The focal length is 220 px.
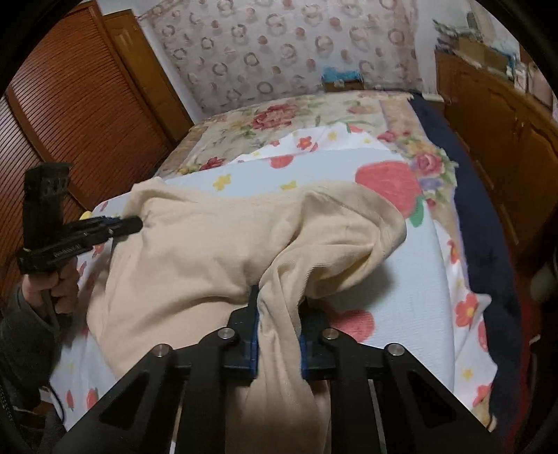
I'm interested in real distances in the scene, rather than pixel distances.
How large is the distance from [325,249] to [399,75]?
1889mm

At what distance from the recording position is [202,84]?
156.0cm

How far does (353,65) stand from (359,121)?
101.2 centimetres

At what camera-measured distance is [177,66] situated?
1.369 metres

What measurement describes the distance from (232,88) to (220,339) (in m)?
2.081

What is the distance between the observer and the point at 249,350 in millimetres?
75

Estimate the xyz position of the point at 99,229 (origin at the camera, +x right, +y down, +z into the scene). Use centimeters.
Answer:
(-17.6, -0.9, 15.8)

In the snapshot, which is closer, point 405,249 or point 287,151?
point 405,249

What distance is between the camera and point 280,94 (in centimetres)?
158.8

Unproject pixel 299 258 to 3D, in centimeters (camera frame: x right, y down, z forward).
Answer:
(1.0, 1.0, 10.6)

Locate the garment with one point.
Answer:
[216, 251]

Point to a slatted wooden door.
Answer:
[70,115]

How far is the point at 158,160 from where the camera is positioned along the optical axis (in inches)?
42.00

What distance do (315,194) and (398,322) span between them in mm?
104

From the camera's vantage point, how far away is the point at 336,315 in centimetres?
14.3

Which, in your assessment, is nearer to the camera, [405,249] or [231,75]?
[405,249]

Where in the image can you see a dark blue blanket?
(488, 244)

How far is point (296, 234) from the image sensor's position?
12.9 cm

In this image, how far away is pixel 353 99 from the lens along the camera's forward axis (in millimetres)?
905

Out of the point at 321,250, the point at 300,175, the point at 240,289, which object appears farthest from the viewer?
the point at 300,175
